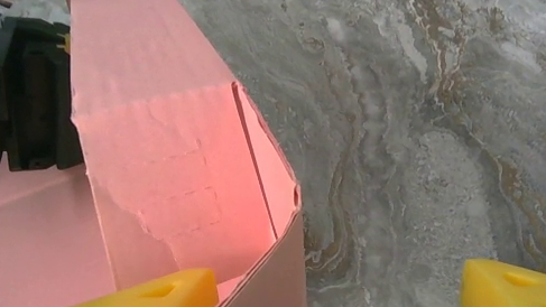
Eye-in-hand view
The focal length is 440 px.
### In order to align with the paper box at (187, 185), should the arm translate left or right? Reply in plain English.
The lateral correction needed for the paper box at (187, 185) is to the left.

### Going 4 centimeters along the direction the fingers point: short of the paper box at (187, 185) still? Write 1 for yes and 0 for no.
0

